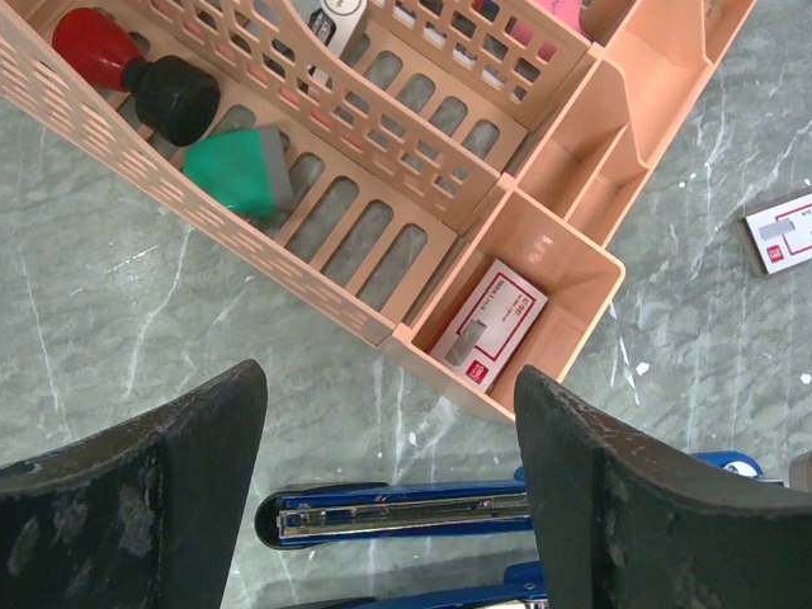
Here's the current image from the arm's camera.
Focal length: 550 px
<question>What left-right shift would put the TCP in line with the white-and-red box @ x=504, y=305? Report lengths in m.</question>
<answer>Lining my fingers up with the white-and-red box @ x=504, y=305 takes a sideways move of 0.056 m right.</answer>
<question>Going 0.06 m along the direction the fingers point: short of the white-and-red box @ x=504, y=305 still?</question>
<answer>yep</answer>
